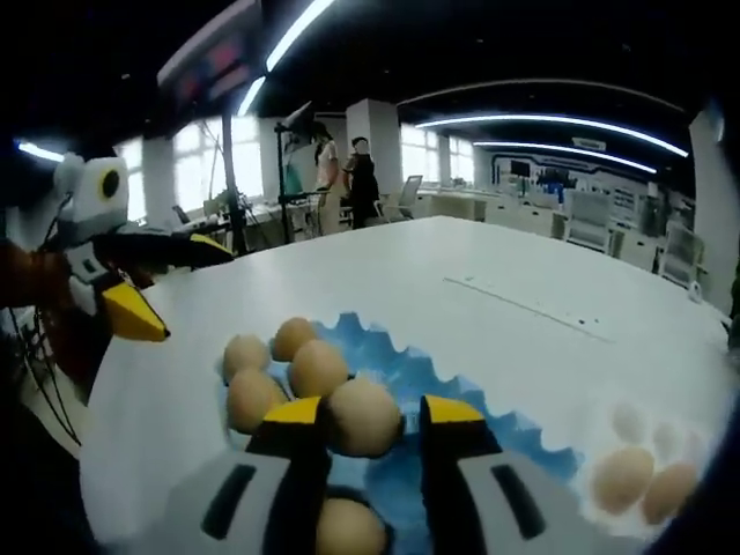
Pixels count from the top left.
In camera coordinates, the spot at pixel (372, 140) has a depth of 3.61m.
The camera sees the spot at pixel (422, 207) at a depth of 2.99m.
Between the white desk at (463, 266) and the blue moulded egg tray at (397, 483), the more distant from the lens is the white desk.
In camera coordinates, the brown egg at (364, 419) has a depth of 0.10m.
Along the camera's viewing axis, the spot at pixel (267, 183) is 3.88m out.
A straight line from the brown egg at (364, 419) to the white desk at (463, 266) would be 0.39m long.
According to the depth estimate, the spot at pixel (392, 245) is 0.59m from the camera.
